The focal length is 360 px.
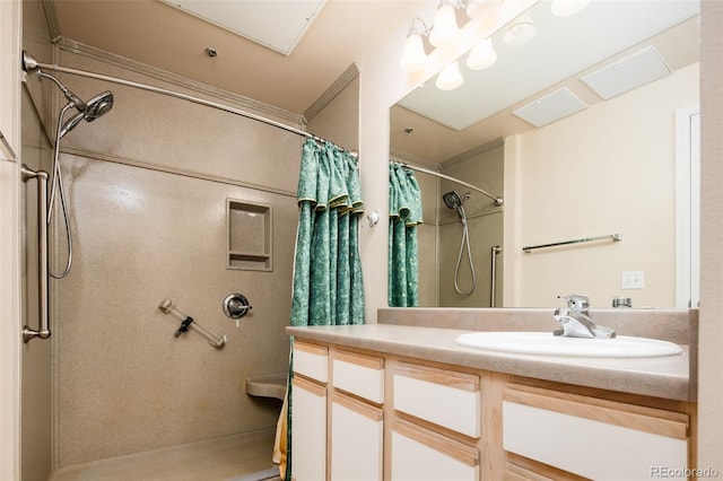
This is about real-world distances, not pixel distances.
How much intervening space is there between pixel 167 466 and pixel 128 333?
2.66 feet

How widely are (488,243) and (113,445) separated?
7.91 ft

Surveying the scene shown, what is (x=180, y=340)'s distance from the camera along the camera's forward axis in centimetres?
238

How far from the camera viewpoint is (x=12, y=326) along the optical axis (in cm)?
124

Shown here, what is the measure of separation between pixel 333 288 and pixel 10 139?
144 cm

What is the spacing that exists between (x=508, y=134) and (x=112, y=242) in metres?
2.30

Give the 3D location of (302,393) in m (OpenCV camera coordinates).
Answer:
(-0.25, 0.65, 1.53)

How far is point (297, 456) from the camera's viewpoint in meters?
1.54

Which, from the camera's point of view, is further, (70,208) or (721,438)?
(70,208)

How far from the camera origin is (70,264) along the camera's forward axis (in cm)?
195

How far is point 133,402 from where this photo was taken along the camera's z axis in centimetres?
221

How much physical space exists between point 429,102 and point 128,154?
6.20 ft

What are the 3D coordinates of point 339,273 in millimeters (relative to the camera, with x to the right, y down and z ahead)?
(-125, 189, 2051)

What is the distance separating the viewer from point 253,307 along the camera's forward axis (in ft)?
8.75

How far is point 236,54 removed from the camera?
2.26m

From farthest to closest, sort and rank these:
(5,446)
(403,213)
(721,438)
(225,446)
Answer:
(225,446)
(403,213)
(5,446)
(721,438)

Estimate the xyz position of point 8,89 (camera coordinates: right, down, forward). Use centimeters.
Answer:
(-122, -52, 125)

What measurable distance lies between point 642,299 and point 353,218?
57.1 inches

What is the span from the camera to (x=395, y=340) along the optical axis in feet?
3.53

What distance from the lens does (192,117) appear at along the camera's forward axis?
8.34 ft

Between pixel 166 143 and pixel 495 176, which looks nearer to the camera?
pixel 495 176

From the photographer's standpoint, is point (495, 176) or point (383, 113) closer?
point (495, 176)

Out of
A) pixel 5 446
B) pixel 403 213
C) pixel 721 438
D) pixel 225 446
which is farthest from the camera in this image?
pixel 225 446
